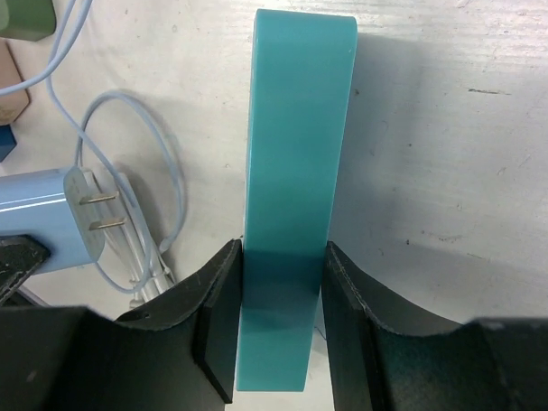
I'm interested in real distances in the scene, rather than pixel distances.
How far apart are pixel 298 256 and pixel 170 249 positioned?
0.145 meters

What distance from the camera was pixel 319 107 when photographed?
0.114 metres

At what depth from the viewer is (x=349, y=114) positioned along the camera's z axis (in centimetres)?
15.3

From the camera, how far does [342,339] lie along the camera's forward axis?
87mm

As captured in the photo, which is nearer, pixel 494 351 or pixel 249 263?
pixel 494 351

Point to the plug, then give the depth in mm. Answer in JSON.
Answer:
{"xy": [45, 224], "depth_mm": 147}

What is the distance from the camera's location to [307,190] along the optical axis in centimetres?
12.4

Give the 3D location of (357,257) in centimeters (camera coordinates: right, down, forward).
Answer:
(4.0, 2.5, 16.9)

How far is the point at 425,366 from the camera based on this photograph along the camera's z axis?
43 millimetres

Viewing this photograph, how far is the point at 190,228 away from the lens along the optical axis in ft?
0.765

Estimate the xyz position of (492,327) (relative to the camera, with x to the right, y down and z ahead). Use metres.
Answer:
(0.020, 0.011, 0.032)

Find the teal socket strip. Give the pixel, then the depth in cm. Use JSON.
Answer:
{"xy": [297, 120], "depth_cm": 11.5}

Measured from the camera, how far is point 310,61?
10.9 centimetres

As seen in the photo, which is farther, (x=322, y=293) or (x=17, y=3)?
(x=17, y=3)

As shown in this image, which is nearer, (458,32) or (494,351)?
(494,351)

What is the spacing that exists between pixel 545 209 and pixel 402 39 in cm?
8.1

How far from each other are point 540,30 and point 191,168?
0.176 meters

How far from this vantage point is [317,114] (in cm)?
11.5

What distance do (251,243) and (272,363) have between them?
0.057 m
